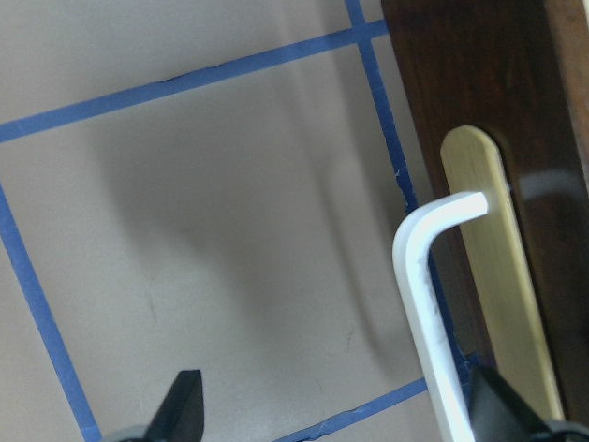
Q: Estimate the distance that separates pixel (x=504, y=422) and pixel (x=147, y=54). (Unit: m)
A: About 0.263 m.
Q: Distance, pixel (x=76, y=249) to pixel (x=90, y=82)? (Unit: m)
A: About 0.102 m.
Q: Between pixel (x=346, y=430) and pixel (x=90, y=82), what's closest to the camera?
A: Pixel (x=90, y=82).
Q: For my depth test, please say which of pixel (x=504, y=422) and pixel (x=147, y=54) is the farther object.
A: Pixel (x=147, y=54).
